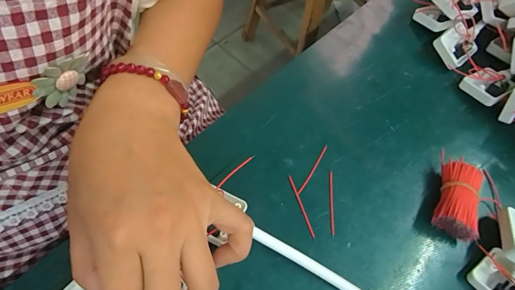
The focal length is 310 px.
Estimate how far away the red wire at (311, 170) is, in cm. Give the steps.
Edge pixels: (327, 146), (298, 194)
Real size ≈ 4.8 cm
Size in the image = sqrt((327 - 298)^2 + (194 - 146)^2) = 56 px
Distance = focal length * real size / size in the image = 310 * 4.8 / 56 = 26.6 cm
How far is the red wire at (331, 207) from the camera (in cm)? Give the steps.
Edge pixels: (330, 171), (332, 236)
Real size ≈ 5.4 cm
Size in the image = sqrt((332 - 330)^2 + (236 - 171)^2) = 65 px
Distance = focal length * real size / size in the image = 310 * 5.4 / 65 = 25.8 cm
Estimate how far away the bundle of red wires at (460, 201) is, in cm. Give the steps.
Edge pixels: (466, 162), (455, 238)
Real size ≈ 6.4 cm
Size in the image = sqrt((466 - 455)^2 + (238 - 162)^2) = 77 px
Distance = focal length * real size / size in the image = 310 * 6.4 / 77 = 25.8 cm
